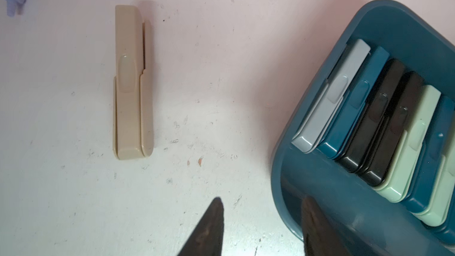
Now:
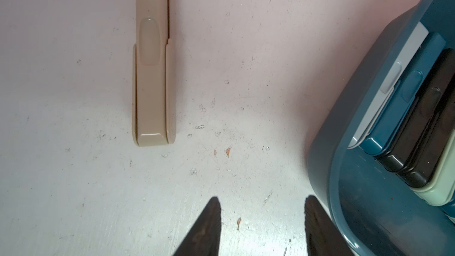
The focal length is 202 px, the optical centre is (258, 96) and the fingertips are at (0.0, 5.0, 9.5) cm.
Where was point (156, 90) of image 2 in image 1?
[131, 112]
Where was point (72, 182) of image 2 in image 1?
[65, 194]
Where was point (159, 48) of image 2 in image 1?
[134, 78]
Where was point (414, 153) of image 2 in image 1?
[367, 154]
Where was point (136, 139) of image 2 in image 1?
[117, 154]
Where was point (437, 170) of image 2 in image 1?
[390, 169]
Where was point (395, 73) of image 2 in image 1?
[342, 85]
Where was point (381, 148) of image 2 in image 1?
[336, 151]
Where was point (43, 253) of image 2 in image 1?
out of view
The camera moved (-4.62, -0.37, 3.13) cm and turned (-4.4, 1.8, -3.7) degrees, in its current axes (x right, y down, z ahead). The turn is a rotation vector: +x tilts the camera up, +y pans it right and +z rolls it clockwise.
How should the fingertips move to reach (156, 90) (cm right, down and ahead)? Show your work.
In image 1: (131, 112)
Lens distortion: small
Without the rotation = (131, 112) rotated by (4.4, -1.8, 3.7) degrees = (122, 88)
Shift in x = 122 - 156 = -34 px
Pixels from centre = 122 - 258 = -136 px
Depth = (focal length × move right - pixels from centre × move ahead) / shift = (202 × (-4.62) - (-136) × 3.13) / (-34) = (-933.24 - (-425.68)) / (-34) = -507.56 / (-34) = 14.9 cm
Right of the camera = (x - centre x) × depth / focal length = (156 - 258) × 14.9 / 202 = -7.5 cm
Down from the camera = (y - centre y) × depth / focal length = (90 - 96) × 14.9 / 202 = -0.4 cm
Offset = (right, down, depth) - fingertips = (-7.5, -0.4, 14.9) - (0.0, 5.0, 9.5) = (-7.5, -5.4, 5.4) cm
Would the fingertips close on that exact spot? no
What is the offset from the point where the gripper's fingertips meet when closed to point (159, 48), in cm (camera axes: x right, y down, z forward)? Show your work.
In image 1: (134, 78)
Lens distortion: small
Without the rotation = (134, 78) rotated by (4.4, -1.8, 3.7) degrees = (126, 53)
Shift in x = 126 - 159 = -33 px
Pixels from centre = 126 - 258 = -132 px
Depth = (focal length × move right - pixels from centre × move ahead) / shift = (202 × (-4.62) - (-132) × 3.13) / (-33) = (-933.24 - (-413.16)) / (-33) = -520.08 / (-33) = 15.8 cm
Right of the camera ≈ -7.8 cm
Down from the camera ≈ -3.5 cm
Offset = (right, down, depth) - fingertips = (-7.8, -3.5, 15.8) - (0.0, 5.0, 9.5) = (-7.8, -8.5, 6.3) cm
Would the fingertips close on that exact spot? no
